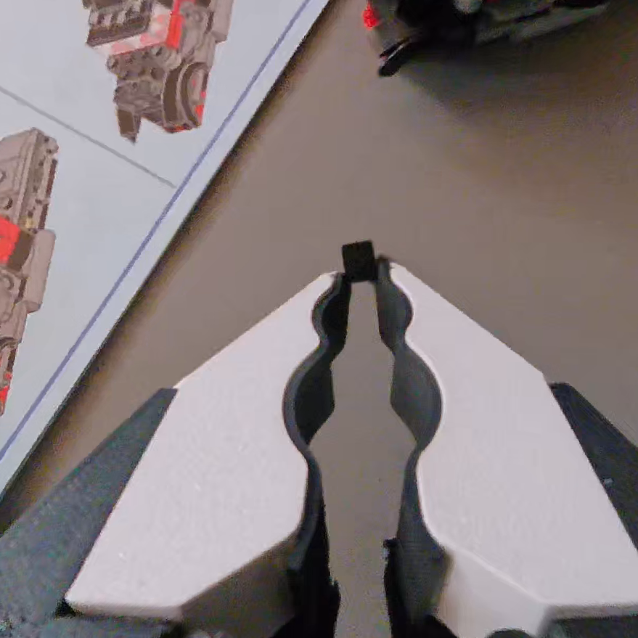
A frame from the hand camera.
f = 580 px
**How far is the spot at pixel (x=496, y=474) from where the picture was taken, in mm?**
77 mm

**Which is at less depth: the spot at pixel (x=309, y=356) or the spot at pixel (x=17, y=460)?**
The spot at pixel (x=309, y=356)

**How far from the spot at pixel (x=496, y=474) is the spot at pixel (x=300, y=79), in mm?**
142 mm

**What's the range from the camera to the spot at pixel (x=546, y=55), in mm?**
186 mm

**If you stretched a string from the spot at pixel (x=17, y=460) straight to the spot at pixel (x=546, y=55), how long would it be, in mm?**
195 mm

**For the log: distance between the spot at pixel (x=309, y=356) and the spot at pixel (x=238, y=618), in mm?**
46 mm

